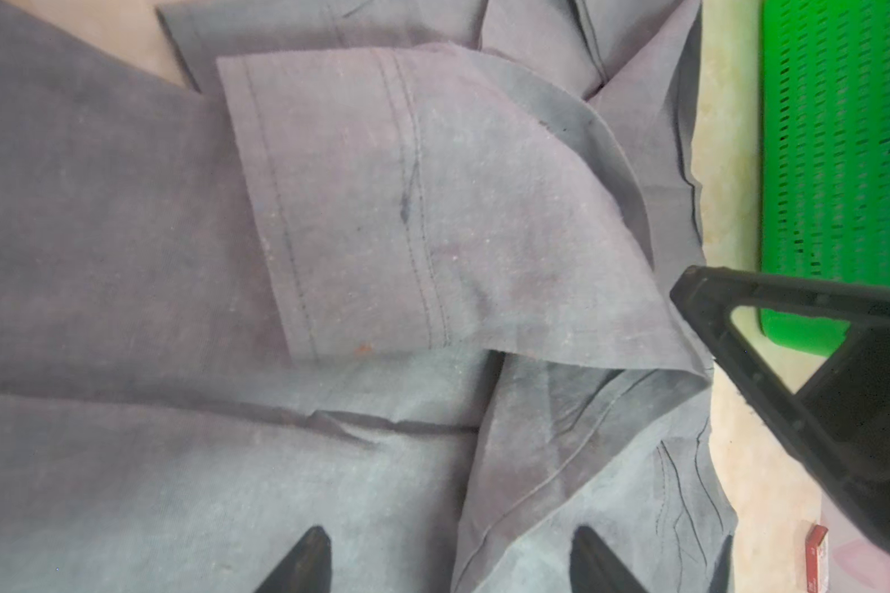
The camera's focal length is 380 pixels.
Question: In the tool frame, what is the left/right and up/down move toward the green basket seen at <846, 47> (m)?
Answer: It's 0.299 meters right and 0.139 meters up.

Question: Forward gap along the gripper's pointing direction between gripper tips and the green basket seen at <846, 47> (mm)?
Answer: Estimated 272 millimeters.

